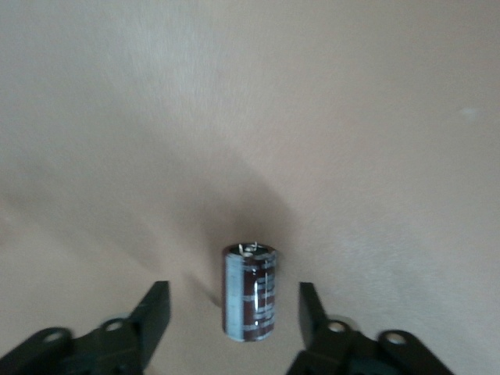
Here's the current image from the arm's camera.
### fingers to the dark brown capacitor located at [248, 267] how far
25 mm

